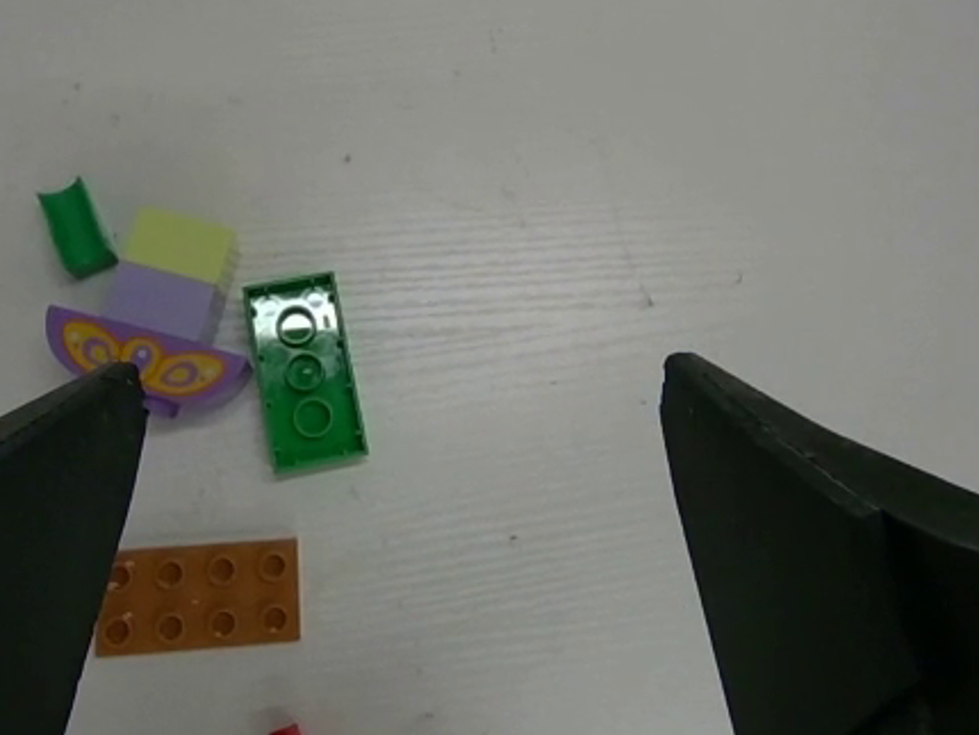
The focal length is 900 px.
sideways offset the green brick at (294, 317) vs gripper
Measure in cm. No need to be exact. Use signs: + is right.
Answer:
-4
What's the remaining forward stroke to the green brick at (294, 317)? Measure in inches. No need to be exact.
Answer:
4
